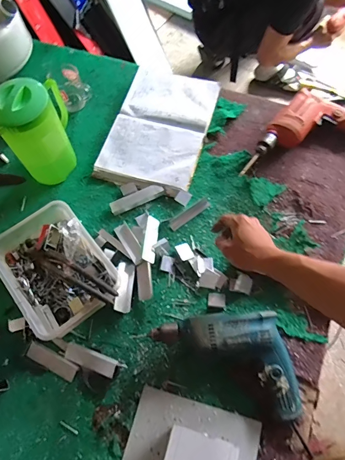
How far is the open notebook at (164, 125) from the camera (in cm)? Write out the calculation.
Edge pixels: (175, 74), (140, 186)
Real size ≈ 26.6 cm
Size in pixels = √((175 - 140)² + (186 - 74)²) = 117 px
Focal length ≈ 360 px
Distance = focal length × real size / size in pixels = 360 × 26.6 / 117 = 81.8 cm
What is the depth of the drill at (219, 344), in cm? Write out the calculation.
Edge pixels: (159, 327), (299, 416)
Real size ≈ 27.9 cm
Size in pixels = √((299 - 159)² + (416 - 327)²) = 166 px
Distance = focal length × real size / size in pixels = 360 × 27.9 / 166 = 60.5 cm
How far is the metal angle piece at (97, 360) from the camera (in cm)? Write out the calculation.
Edge pixels: (67, 343), (122, 365)
Real size ≈ 10.1 cm
Size in pixels = √((122 - 67)² + (365 - 343)²) = 59 px
Distance = focal length × real size / size in pixels = 360 × 10.1 / 59 = 61.6 cm
